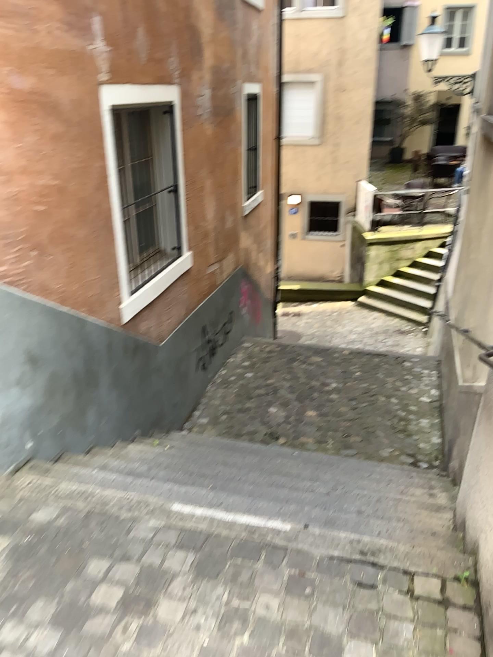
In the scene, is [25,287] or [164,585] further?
[25,287]

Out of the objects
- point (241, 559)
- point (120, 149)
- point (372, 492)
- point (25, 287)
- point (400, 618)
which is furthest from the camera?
point (120, 149)

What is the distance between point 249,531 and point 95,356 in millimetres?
1721

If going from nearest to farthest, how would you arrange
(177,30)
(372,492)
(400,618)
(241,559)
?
(400,618) → (241,559) → (372,492) → (177,30)

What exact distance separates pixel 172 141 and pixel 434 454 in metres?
3.34

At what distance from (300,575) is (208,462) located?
1751mm

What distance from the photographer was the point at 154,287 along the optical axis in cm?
438

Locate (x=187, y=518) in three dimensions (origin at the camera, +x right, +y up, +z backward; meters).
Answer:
(-0.24, -0.81, -2.25)

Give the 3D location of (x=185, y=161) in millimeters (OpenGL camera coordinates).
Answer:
(-522, 1377, -4727)

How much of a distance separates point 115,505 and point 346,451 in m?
2.78

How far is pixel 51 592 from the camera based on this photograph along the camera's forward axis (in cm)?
182

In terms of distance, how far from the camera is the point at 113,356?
371cm

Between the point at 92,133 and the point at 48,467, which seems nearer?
the point at 48,467

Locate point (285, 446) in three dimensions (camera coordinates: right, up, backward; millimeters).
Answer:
(341, -1079, -4719)

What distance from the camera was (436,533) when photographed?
2322mm

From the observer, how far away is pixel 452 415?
4.13m

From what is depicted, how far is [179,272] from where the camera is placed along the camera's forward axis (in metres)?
4.91

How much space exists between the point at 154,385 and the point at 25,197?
2.22 metres

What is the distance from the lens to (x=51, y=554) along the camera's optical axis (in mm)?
1984

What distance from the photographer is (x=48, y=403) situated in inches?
116

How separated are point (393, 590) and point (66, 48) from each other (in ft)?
9.56

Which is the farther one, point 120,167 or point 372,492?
point 120,167

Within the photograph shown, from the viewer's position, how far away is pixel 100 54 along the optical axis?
3189 millimetres
